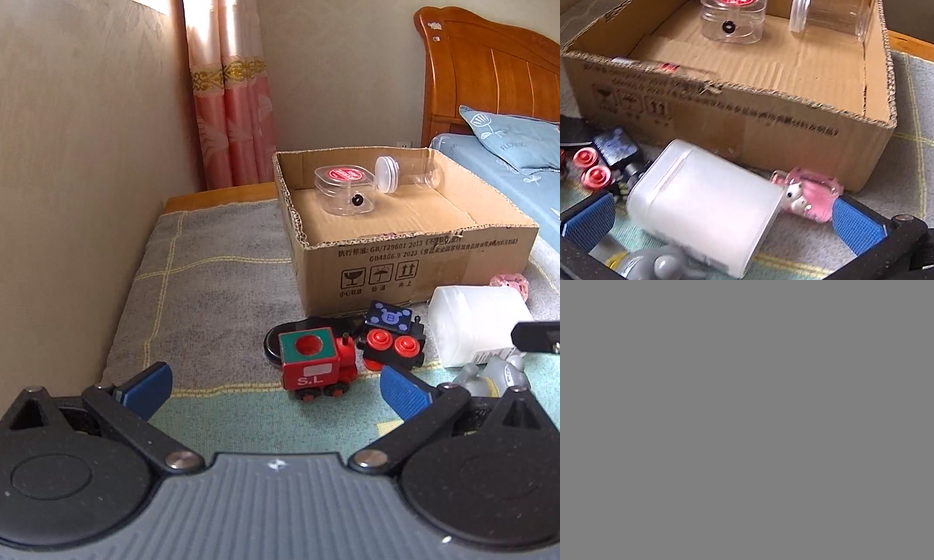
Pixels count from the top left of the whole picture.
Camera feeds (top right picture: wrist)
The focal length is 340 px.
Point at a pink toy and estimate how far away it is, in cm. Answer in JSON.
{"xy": [809, 192], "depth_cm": 22.3}
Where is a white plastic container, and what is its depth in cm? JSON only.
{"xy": [705, 206], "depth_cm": 19.6}
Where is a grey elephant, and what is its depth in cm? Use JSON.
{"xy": [659, 267], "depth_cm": 16.9}
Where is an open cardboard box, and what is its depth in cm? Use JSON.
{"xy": [737, 106], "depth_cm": 22.2}
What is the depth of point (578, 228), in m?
0.10
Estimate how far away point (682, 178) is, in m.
0.21
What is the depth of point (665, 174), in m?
0.21
